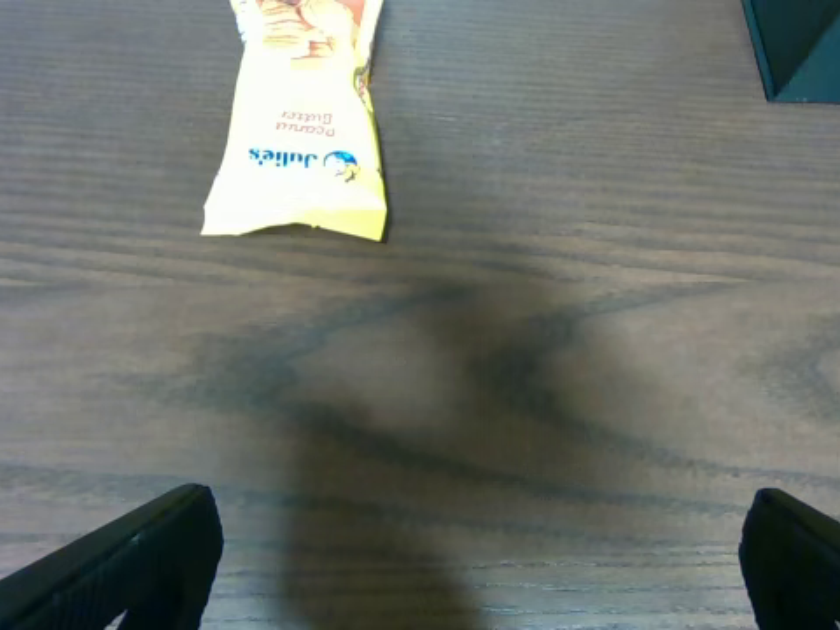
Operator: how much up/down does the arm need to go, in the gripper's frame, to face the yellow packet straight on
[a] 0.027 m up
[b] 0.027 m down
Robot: [a] 0.027 m up
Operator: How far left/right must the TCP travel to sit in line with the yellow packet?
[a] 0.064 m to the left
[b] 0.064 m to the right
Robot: [a] 0.064 m to the left
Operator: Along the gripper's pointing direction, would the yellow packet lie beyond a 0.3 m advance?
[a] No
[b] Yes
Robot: [a] No
